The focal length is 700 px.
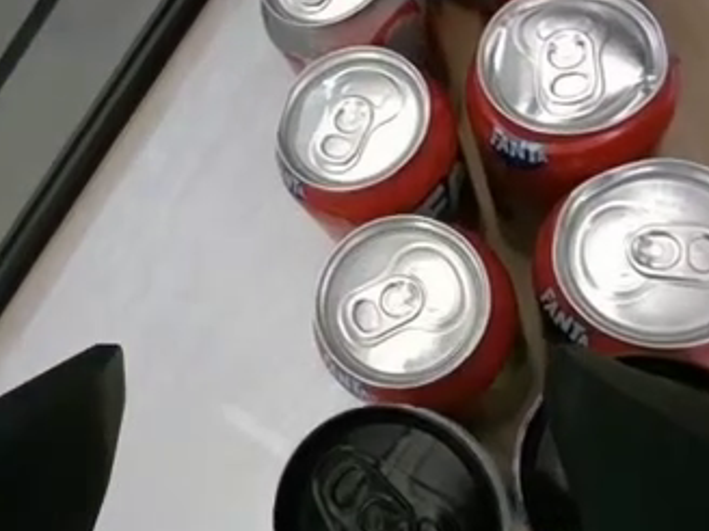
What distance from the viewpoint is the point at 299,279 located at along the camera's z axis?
1.337 feet

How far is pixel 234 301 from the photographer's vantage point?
41.5 centimetres

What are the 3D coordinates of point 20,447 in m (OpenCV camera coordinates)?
(-0.035, 0.019, 0.069)

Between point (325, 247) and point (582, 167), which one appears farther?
point (325, 247)

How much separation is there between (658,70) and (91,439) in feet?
0.627

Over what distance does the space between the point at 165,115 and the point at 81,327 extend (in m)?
0.154

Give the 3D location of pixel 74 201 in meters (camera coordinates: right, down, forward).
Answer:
(-0.196, -0.045, 0.469)

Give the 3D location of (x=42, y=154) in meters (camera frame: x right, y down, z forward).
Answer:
(-0.732, -0.261, 1.556)

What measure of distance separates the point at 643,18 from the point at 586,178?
0.161 feet

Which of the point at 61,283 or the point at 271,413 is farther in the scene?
the point at 61,283

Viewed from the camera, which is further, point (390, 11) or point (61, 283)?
point (61, 283)

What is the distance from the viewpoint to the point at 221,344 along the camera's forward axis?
410 millimetres

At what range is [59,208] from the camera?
18.24 inches

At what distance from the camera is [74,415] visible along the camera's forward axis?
0.082m

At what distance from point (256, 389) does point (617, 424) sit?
0.320 metres

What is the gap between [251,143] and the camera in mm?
443

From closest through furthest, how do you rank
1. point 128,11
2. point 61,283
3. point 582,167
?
point 582,167, point 61,283, point 128,11

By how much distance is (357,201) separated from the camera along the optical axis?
0.764 feet

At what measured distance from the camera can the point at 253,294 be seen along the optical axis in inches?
16.26

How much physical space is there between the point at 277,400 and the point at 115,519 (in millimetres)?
120

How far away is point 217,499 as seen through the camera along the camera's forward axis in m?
0.384

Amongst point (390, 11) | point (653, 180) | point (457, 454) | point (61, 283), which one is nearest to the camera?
point (457, 454)

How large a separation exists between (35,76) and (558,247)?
1.741 meters
